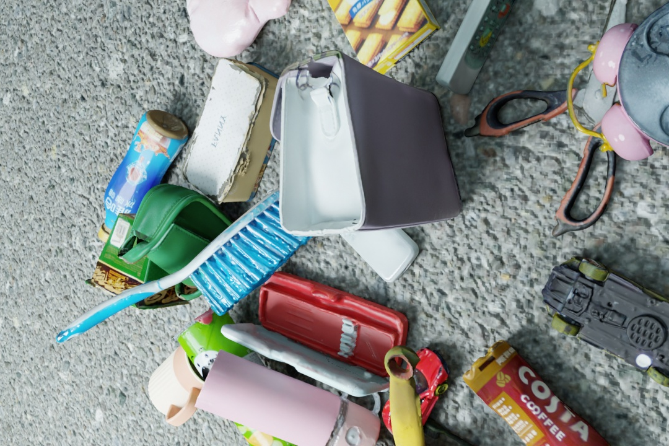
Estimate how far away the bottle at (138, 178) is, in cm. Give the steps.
Edges: (169, 113), (104, 242)
Actual span across the view ≈ 20.6 cm
Span in pixels = sqrt((169 - 104)^2 + (242 - 113)^2) = 144 px
Focal length ≈ 570 px
Distance from the camera = focal length * actual span / span in pixels = 570 * 20.6 / 144 = 81.5 cm
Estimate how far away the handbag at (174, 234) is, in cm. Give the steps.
Edges: (198, 192), (163, 271)
Actual span across the view ≈ 10.7 cm
Span in pixels = sqrt((198 - 163)^2 + (271 - 192)^2) = 86 px
Distance from the camera = focal length * actual span / span in pixels = 570 * 10.7 / 86 = 70.9 cm
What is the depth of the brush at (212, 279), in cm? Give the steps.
Edges: (57, 342), (278, 199)
Actual span across the view ≈ 30.3 cm
Span in pixels = sqrt((278 - 57)^2 + (342 - 199)^2) = 263 px
Distance from the camera = focal length * actual span / span in pixels = 570 * 30.3 / 263 = 65.7 cm
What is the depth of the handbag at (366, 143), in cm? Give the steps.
Edges: (274, 137), (446, 139)
Actual span across the view ≈ 16.0 cm
Span in pixels = sqrt((446 - 274)^2 + (139 - 137)^2) = 172 px
Distance from the camera = focal length * actual span / span in pixels = 570 * 16.0 / 172 = 53.0 cm
